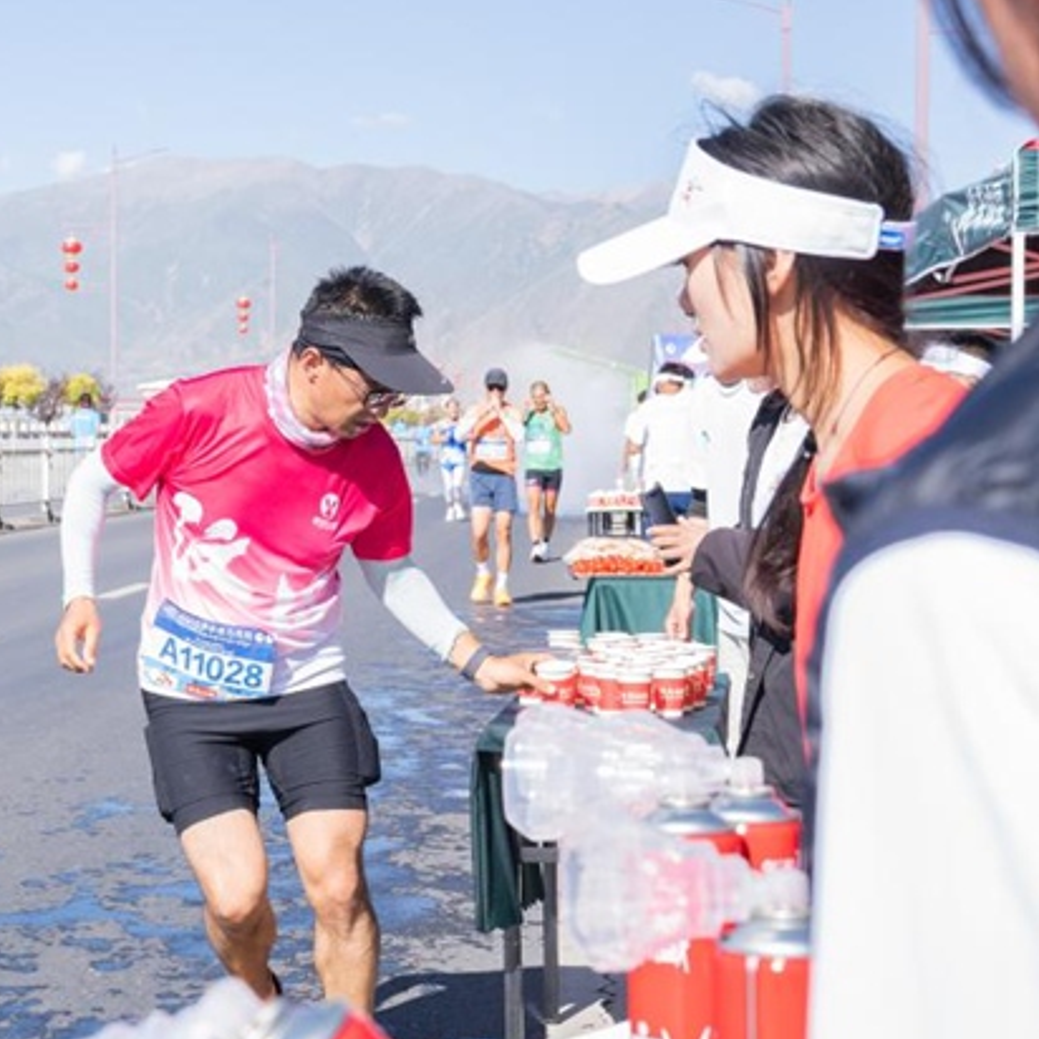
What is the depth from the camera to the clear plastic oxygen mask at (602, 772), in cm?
251.0
